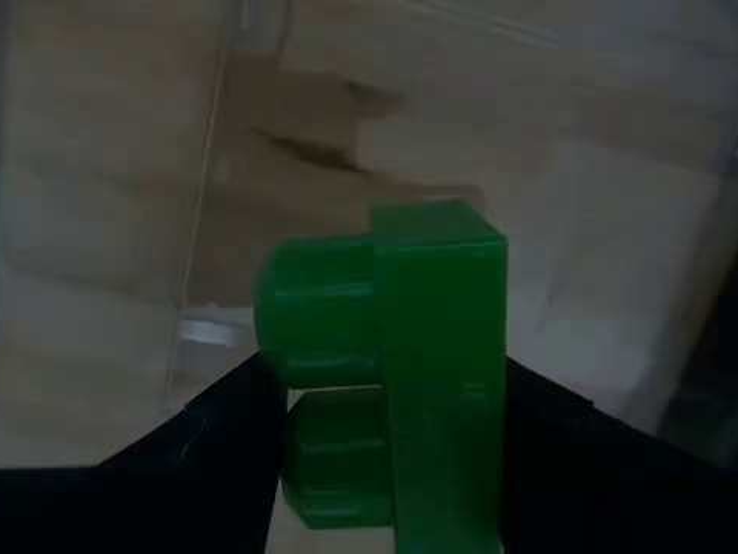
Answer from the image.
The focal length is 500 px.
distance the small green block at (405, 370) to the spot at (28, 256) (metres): 0.111
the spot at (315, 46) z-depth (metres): 0.124
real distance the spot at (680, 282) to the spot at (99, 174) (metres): 0.170
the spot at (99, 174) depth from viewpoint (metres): 0.125
